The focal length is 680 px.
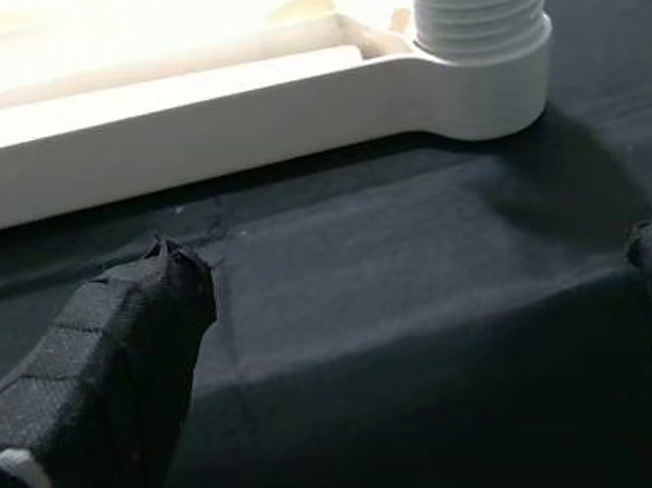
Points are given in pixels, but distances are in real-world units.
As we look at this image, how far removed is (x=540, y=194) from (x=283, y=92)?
3.63 inches

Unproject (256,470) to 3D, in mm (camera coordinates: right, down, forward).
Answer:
(-18, 60, 184)

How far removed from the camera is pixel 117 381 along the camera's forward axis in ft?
0.241

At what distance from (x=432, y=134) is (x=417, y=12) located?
0.046m

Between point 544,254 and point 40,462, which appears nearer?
point 40,462

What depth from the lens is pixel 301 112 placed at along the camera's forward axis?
0.236m

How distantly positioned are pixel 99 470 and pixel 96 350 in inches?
0.46

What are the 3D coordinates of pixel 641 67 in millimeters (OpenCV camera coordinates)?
(127, -71, 260)

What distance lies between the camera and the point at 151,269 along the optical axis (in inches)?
3.54

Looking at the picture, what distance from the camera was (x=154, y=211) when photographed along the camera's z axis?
0.248 meters

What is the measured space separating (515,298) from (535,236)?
0.026 metres

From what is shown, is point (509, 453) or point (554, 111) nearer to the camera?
point (509, 453)

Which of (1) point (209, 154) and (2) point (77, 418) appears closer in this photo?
(2) point (77, 418)

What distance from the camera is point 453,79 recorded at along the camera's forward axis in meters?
0.228

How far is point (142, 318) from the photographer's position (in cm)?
8.0

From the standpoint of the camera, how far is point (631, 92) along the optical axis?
24.8cm

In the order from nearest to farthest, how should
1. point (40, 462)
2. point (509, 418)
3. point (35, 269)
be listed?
point (40, 462) → point (509, 418) → point (35, 269)

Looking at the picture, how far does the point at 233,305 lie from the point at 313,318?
1.03 inches

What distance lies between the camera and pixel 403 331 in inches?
7.35

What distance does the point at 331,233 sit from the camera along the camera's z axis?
0.727ft

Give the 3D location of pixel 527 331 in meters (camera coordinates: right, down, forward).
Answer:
(0.055, 0.024, 0.181)

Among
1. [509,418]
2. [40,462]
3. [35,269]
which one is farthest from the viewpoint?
[35,269]
